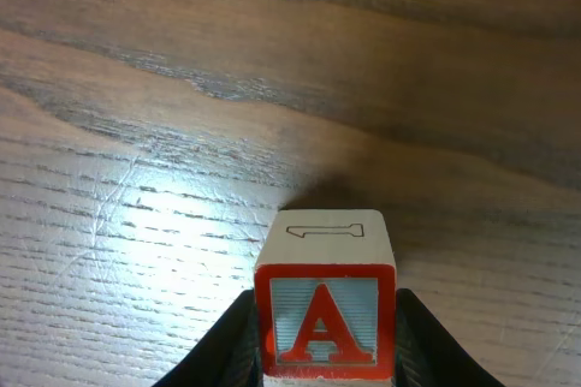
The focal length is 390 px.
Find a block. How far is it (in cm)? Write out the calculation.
Pixel: (326, 271)
Opposite edges: (256, 295), (393, 295)
Size in pixels = 393 - 256 = 137 px
Real size ~ 2.9 cm
Depth = focal length * real size / size in pixels = 390 * 2.9 / 137 = 8.3 cm
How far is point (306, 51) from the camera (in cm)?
9.7
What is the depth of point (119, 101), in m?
0.103
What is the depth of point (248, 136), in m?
0.104
